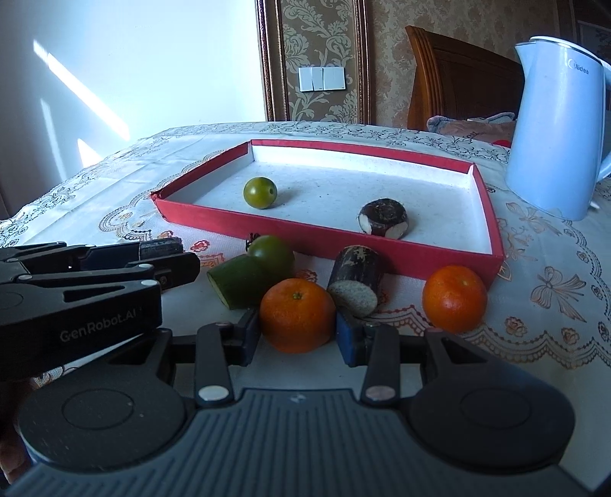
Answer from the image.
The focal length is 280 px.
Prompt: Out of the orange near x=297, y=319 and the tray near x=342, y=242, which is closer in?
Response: The orange.

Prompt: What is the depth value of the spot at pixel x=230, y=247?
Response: 0.24 m.

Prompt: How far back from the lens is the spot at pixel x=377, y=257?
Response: 0.18 m.

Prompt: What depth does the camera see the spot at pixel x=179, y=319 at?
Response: 0.18 m.

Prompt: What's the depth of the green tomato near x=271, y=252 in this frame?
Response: 0.19 m.

